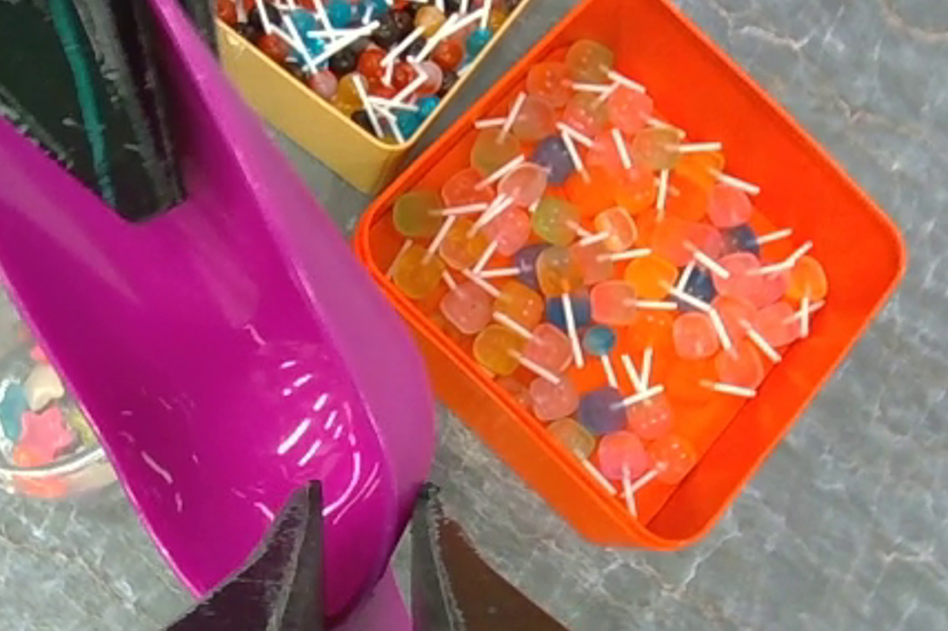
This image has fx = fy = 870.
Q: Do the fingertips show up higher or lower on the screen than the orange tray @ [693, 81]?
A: lower
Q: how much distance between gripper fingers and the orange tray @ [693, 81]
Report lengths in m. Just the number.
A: 0.33
